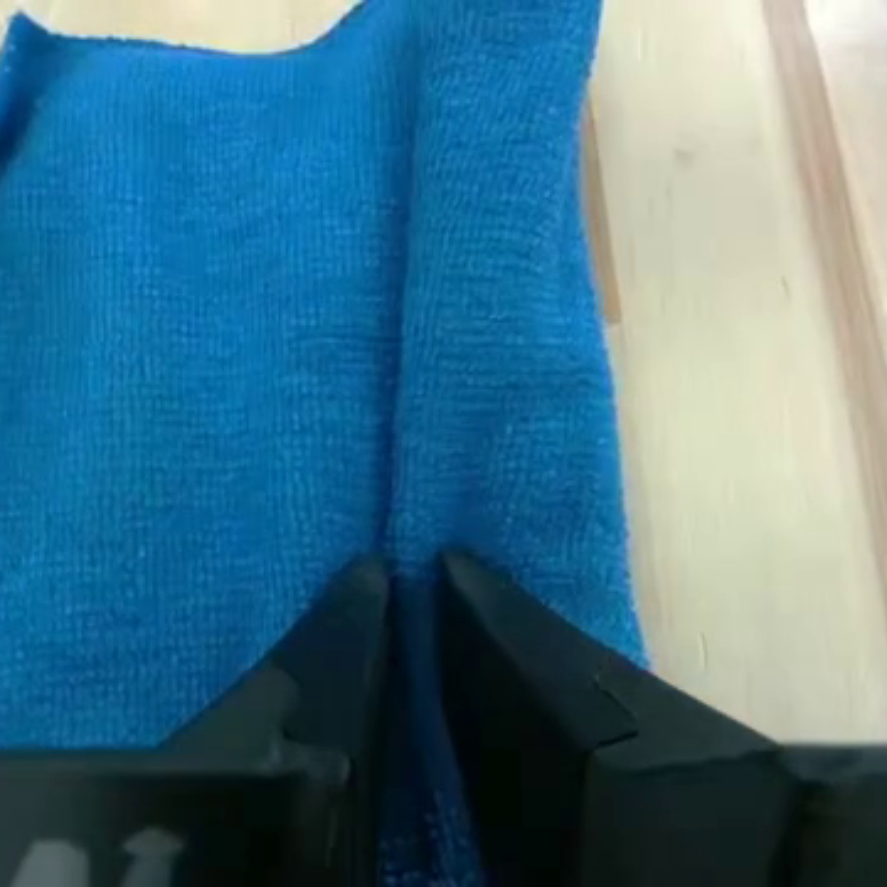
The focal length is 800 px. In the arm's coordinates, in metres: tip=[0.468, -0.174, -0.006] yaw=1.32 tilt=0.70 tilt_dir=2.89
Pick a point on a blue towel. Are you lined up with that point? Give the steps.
Blue towel: pixel (220, 356)
Where the gripper would land, going straight down: (403, 592)
Error right in the picture ≈ -0.027 m
Error up in the picture ≈ 0.036 m
Picture right, in the arm's axes = (cos(yaw), sin(yaw)) = (cos(1.32), sin(1.32)) = (0.248, 0.969)
Picture up, in the arm's axes = (-sin(yaw), cos(yaw)) = (-0.969, 0.248)
Move = error right × picture right + error up × picture up = -0.027 × (0.248, 0.969) + 0.036 × (-0.969, 0.248) = (-0.042, -0.017) m
Goal = tip + move = (0.468, -0.174) + (-0.042, -0.017) = (0.426, -0.191) m
Distance to move = √((-0.042)² + (-0.017)²) = 0.045 m
Lined up (within 0.02 m)? 0.045 ≥ 0.02, so no
